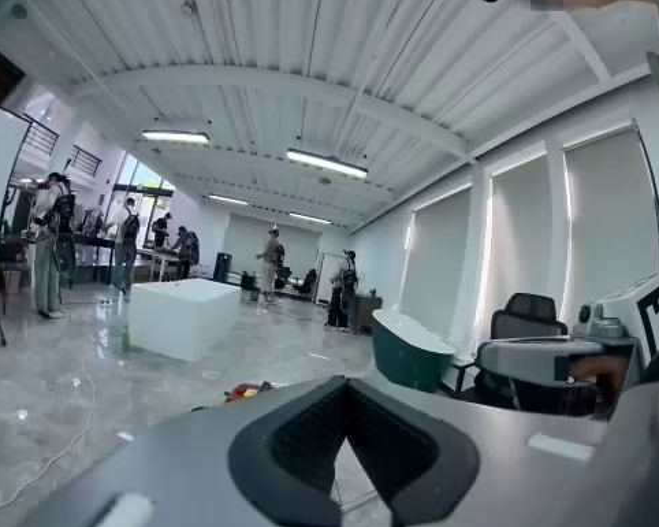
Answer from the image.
What's the spatial distance between the point at (212, 346) and the point at (279, 130) (feet)? Answer in a sentence. -> In the real scene, the point at (212, 346) and the point at (279, 130) are separated by 10.0ft, point to point.
How far from the camera would you say the point at (248, 216) is (feet)? Answer in a sentence. -> From the look of it, the point at (248, 216) is 15.7ft from the camera.
Can you tell how far the green tub is from the camera (feet)? Tell me briefly. -> Measured from the camera, the green tub is 5.8ft away.
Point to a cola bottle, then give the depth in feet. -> I can't spot any cola bottle.
